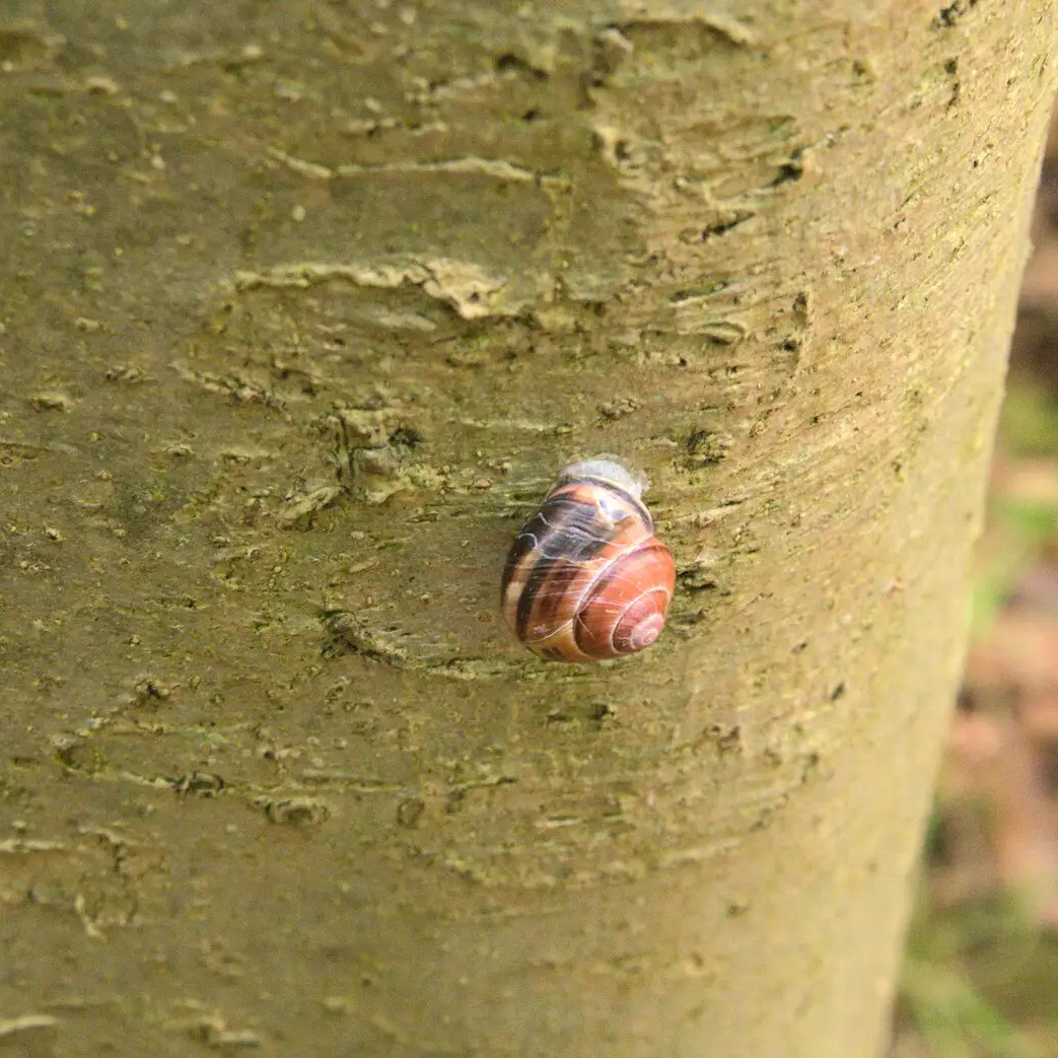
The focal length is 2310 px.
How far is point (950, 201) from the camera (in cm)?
24.2
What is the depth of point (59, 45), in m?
0.20
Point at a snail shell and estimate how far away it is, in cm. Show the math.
Position in the image: (588, 570)
Endpoints: (572, 660), (608, 460)
Apparent size = sqrt((608 - 572)**2 + (660 - 460)**2) = 203 px
Real size ~ 2.2 cm
Depth = focal length * real size / apparent size = 2310 * 2.2 / 203 = 25.0 cm
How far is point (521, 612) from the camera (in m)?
0.25
